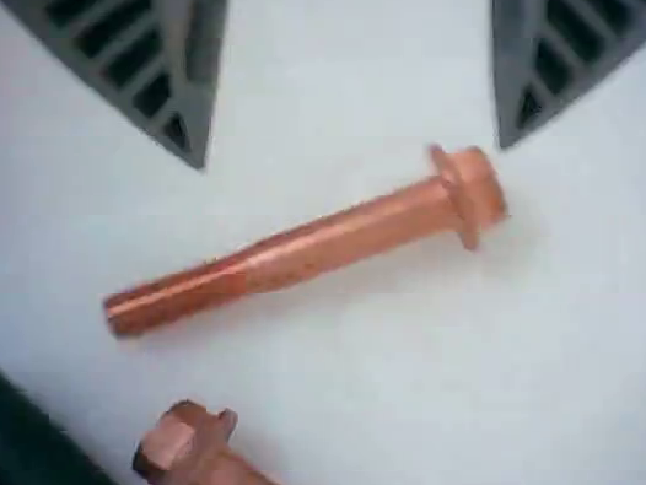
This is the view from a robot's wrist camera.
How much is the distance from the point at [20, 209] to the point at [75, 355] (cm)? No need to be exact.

7 cm

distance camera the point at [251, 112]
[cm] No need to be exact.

23 cm

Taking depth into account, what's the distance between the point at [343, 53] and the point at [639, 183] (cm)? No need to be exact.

13 cm

